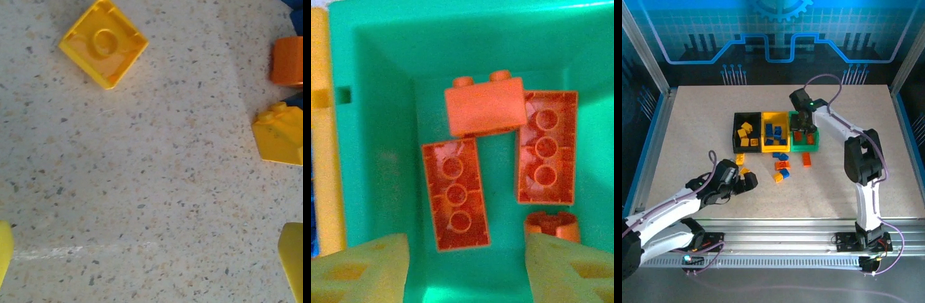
The Euclidean distance from the gripper fingertips to the yellow brick seen at (103, 41) is 88 mm.
